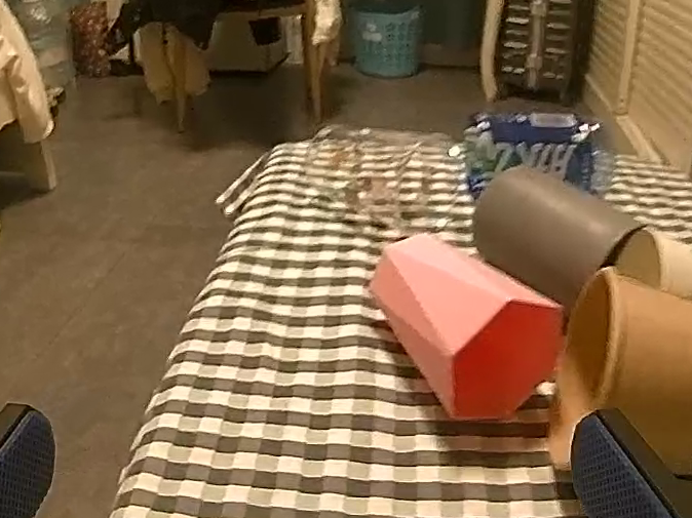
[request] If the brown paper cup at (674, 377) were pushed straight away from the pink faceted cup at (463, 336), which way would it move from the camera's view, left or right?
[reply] right
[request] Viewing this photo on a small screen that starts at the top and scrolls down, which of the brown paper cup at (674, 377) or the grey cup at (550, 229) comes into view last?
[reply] the brown paper cup
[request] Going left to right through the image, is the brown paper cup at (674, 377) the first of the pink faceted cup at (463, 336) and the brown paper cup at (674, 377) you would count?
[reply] no
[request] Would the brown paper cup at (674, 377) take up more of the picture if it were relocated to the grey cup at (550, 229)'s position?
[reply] no
